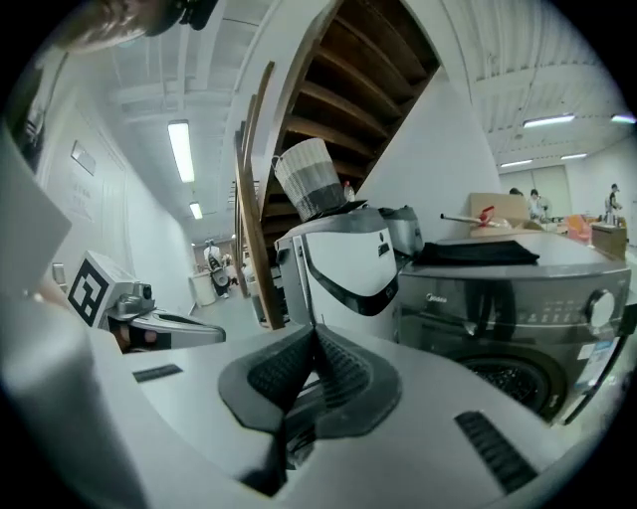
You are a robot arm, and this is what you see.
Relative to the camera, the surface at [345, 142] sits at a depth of 1.25m.
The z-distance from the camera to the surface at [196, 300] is 3.02m.
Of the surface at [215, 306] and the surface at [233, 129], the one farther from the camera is the surface at [215, 306].
